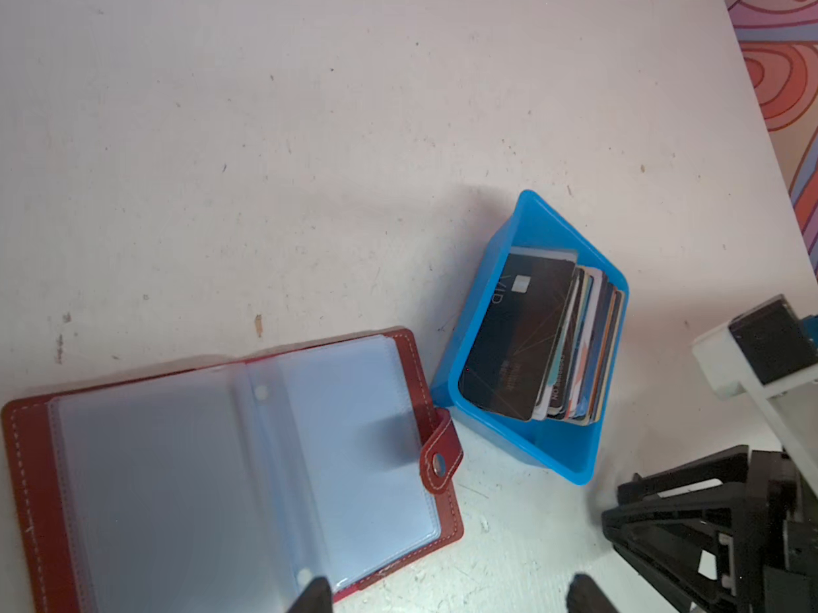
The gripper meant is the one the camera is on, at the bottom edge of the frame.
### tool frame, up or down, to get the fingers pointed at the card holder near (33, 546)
Go down.

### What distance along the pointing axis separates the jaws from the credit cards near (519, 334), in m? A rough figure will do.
Looks like 0.15m.

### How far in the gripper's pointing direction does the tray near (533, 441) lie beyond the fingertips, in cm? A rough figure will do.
Approximately 12cm.

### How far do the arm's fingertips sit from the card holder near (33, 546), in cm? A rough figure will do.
15cm in a straight line.

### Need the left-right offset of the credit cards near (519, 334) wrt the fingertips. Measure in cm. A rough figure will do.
Maybe 4cm right.

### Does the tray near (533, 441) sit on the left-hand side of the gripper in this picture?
No

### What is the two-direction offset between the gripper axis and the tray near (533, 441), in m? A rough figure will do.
It's 0.05m right and 0.05m down in the gripper's frame.

